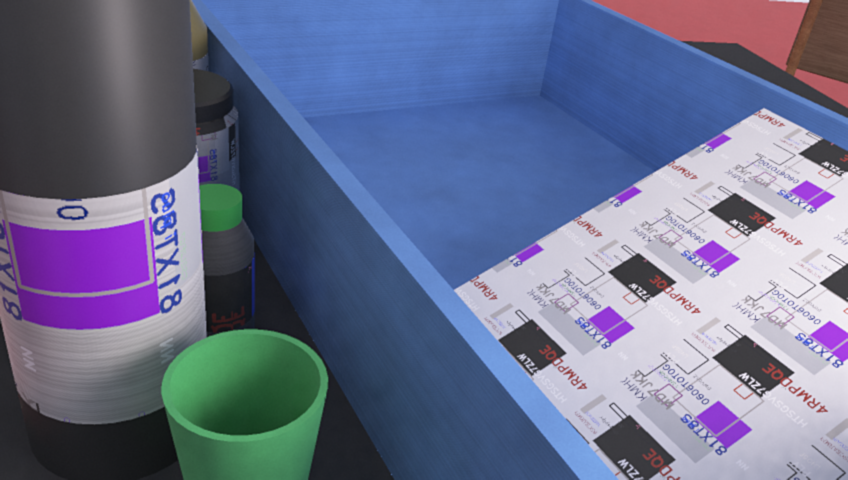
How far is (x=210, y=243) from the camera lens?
0.41 metres

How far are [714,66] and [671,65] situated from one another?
0.05 metres

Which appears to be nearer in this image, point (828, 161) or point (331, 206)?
point (331, 206)

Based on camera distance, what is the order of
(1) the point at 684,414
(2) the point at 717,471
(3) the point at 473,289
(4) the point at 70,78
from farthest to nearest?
(3) the point at 473,289 > (1) the point at 684,414 > (2) the point at 717,471 > (4) the point at 70,78

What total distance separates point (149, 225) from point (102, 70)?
0.219 feet

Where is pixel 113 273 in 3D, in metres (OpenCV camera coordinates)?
(-0.123, 0.013, 0.304)

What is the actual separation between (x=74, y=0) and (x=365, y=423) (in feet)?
0.83

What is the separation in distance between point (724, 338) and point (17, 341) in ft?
1.10

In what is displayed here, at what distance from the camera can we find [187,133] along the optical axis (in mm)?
308

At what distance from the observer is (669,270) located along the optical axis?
0.43 metres

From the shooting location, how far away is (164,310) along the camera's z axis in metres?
0.33

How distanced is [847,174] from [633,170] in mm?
266

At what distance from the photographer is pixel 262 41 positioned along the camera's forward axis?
2.235 feet

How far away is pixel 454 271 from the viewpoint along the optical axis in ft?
1.78

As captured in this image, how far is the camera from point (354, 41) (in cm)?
72.3

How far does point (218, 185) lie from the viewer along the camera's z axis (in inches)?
16.88

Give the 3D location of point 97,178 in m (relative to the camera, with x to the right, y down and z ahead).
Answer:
(-0.120, -0.023, 0.281)

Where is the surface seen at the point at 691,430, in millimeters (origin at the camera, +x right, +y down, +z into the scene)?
(127, 90, 362)

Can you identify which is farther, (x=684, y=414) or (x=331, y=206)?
(x=331, y=206)

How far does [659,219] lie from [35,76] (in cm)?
34.6

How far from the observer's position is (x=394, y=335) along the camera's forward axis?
1.162ft

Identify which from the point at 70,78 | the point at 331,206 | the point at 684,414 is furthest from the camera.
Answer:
the point at 331,206
